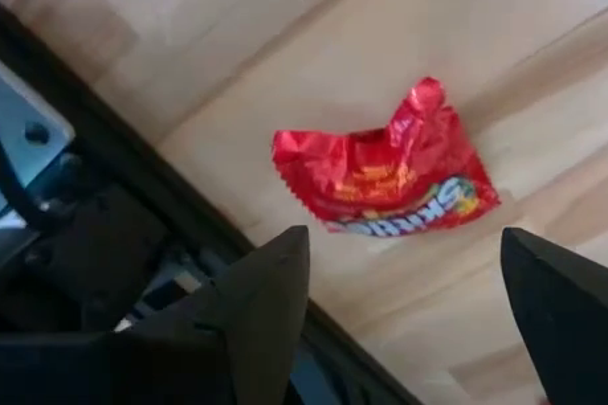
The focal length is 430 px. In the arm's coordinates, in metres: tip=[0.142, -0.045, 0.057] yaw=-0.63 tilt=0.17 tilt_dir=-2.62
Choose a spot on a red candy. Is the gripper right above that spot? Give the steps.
Red candy: pixel (384, 174)
Spot straight below the gripper: (407, 162)
Offset right in the picture ≈ -0.008 m
Offset up in the picture ≈ -0.004 m
Picture right, in the arm's axes = (cos(yaw), sin(yaw)) = (cos(-0.63), sin(-0.63)) = (0.808, -0.589)
Picture up, in the arm's axes = (-sin(yaw), cos(yaw)) = (0.589, 0.808)
Move = offset right × picture right + offset up × picture up = -0.008 × (0.808, -0.589) + (-0.004) × (0.589, 0.808) = (-0.009, 0.001) m
Goal = tip + move = (0.142, -0.045) + (-0.009, 0.001) = (0.133, -0.044) m
Length of the move = √((-0.009)² + 0.001²) = 0.009 m
Lined up (within 0.02 m)? 0.009 < 0.02, so yes
